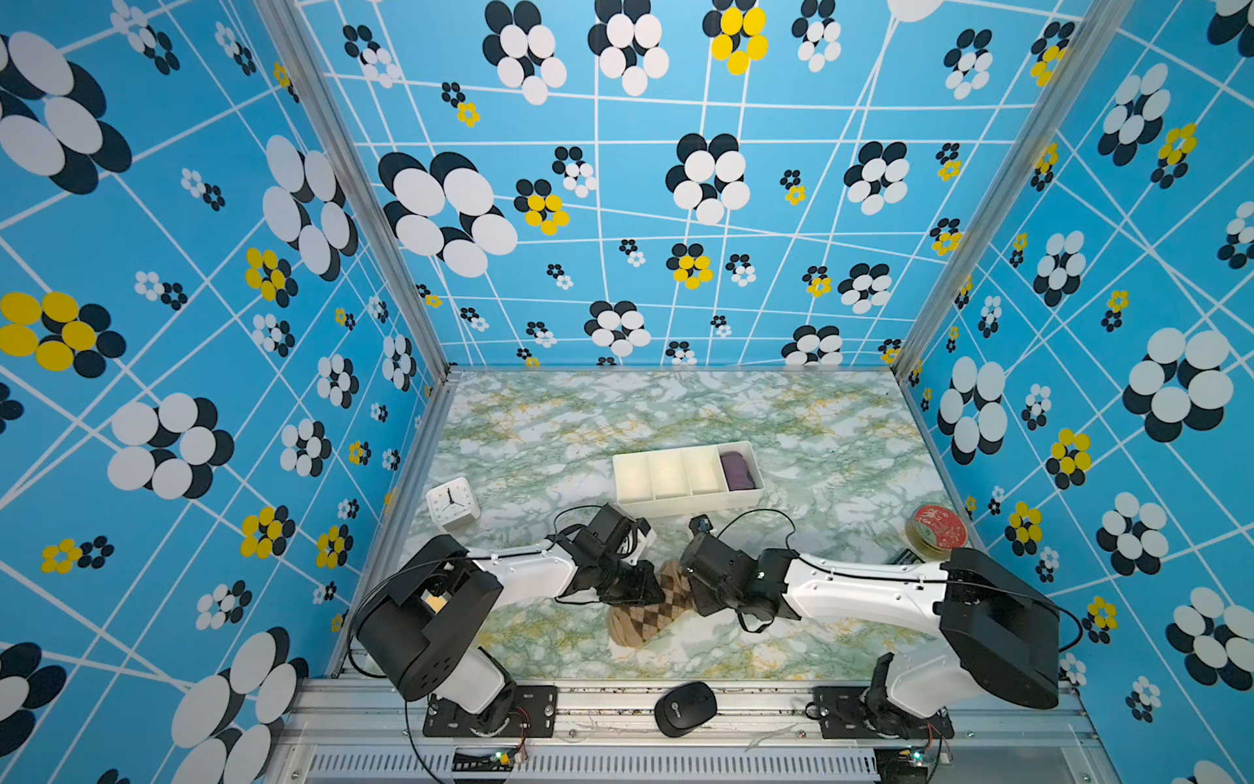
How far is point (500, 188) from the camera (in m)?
0.916
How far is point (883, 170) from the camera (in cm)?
89.2
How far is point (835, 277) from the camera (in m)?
1.070
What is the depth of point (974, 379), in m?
1.000
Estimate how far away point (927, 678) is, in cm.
55.8
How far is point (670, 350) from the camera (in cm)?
123.1
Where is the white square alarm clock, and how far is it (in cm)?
(453, 505), 95.1 cm
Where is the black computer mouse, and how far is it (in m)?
(679, 709), 0.729 m
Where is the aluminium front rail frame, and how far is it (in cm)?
(336, 731), 73.8 cm
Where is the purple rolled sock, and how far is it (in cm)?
(737, 471), 97.0 cm
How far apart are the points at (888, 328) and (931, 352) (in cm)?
11.2
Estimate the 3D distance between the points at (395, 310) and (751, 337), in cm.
83.2
